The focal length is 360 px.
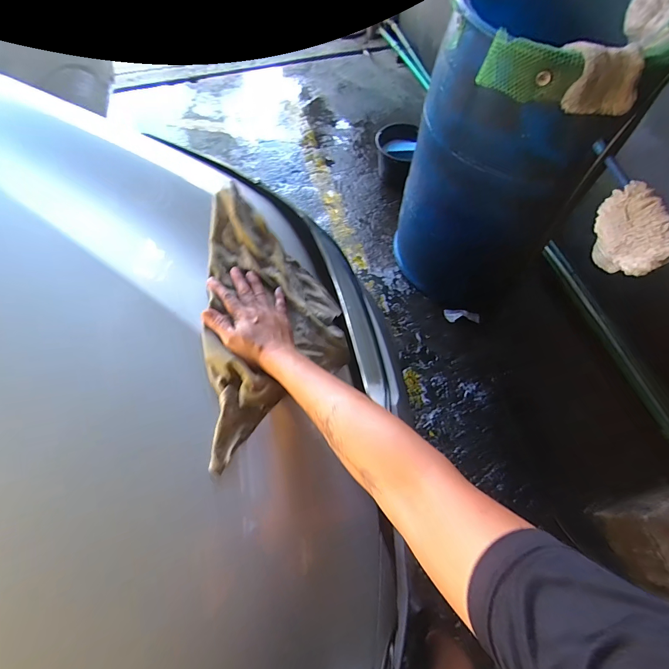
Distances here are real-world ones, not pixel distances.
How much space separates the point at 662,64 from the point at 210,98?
2.241 m

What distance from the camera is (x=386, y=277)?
62.95 inches

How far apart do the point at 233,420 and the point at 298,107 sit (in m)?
2.299

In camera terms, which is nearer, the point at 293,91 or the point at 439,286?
the point at 439,286

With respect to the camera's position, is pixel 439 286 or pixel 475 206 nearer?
pixel 475 206

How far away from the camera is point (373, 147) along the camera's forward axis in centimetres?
200.2

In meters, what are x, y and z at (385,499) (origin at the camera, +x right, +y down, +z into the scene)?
(0.048, 0.155, 0.339)

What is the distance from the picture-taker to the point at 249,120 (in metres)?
2.144

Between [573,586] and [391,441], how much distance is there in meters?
0.171

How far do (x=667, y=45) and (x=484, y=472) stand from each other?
3.942ft

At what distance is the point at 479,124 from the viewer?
3.098 feet

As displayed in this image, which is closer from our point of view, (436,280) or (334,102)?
(436,280)

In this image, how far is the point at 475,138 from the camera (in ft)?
3.216

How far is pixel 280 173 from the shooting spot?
192.7 cm

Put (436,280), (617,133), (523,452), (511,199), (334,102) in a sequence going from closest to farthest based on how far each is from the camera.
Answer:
(617,133) → (511,199) → (523,452) → (436,280) → (334,102)

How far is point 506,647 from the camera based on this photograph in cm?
20.4

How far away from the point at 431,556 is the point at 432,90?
1.172m

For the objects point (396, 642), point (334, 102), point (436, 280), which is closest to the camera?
point (396, 642)

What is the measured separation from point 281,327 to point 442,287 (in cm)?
114.2

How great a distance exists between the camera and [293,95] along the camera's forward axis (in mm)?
2308

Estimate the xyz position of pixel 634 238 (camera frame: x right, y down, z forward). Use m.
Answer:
(0.673, -0.215, 0.811)

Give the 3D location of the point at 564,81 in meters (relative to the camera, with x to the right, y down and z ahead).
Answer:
(0.482, -0.530, 0.757)

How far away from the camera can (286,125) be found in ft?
7.009
